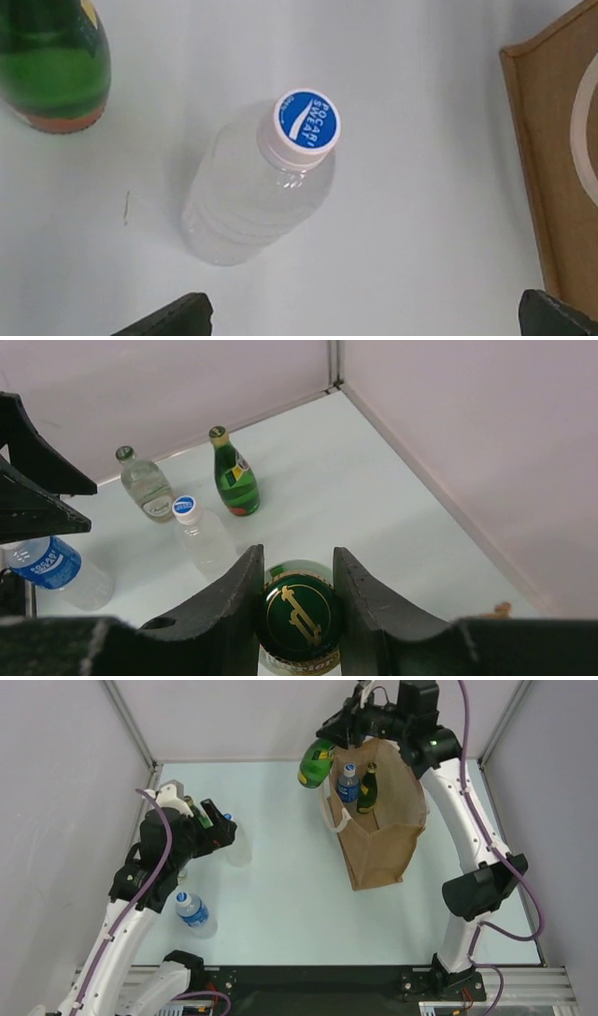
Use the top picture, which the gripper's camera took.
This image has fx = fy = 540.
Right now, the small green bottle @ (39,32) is 230 millimetres from the gripper tips.
